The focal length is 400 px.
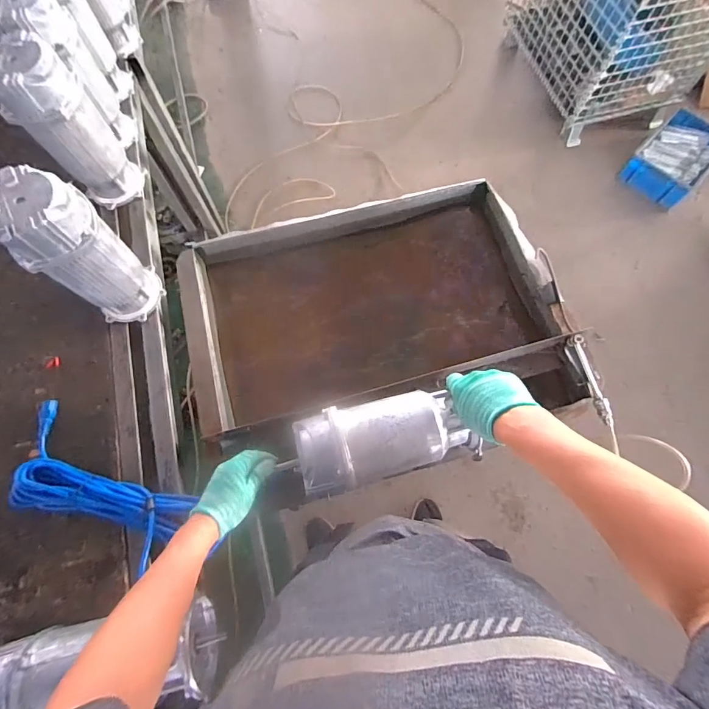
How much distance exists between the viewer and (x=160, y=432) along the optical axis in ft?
2.511

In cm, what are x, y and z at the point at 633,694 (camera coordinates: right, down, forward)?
(15.5, 18.9, 22.4)

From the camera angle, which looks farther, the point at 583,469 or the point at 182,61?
the point at 182,61

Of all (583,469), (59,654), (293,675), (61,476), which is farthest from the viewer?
(61,476)

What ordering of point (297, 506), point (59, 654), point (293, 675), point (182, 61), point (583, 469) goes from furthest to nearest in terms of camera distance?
point (182, 61)
point (297, 506)
point (59, 654)
point (583, 469)
point (293, 675)

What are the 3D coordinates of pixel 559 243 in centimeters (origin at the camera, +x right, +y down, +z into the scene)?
(98.4, -53.4, 193.4)

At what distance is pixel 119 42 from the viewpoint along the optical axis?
104.9cm

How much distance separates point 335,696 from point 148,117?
4.878ft

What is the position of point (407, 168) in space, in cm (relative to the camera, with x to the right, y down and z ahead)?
(26.0, -91.9, 199.0)

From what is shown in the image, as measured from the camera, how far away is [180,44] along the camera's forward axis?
222.0cm

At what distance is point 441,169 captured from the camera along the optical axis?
1.970 m

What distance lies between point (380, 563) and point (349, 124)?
2233 mm

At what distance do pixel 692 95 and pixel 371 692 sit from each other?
114.95 inches

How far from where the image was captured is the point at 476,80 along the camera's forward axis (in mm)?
2220

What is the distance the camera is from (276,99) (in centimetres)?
223.6

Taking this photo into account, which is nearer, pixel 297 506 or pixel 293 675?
pixel 293 675

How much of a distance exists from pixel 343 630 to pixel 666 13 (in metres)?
2.365

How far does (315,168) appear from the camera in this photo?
1958 mm

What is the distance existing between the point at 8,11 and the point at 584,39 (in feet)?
6.819

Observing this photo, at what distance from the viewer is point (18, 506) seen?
0.697 m

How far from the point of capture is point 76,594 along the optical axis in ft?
2.273

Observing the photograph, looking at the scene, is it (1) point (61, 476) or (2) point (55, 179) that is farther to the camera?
(1) point (61, 476)

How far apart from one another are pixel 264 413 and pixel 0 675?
0.533 m
